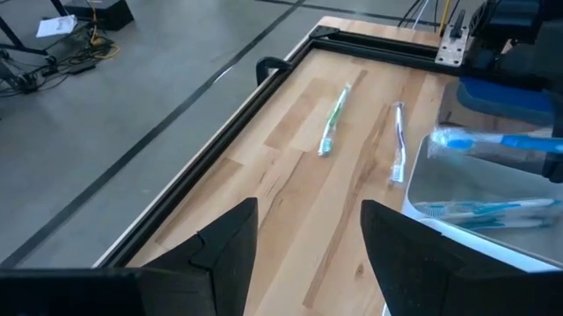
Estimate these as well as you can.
Query: Lateral shift needed to align the end effector with the toothbrush near (548, 145) in meters? Number only. Count right as positive.
Result: +0.217
Query: How far does the arm still need to advance before the fingertips are even with the toothbrush near (548, 145) in meters? Number only.
Result: 0.137
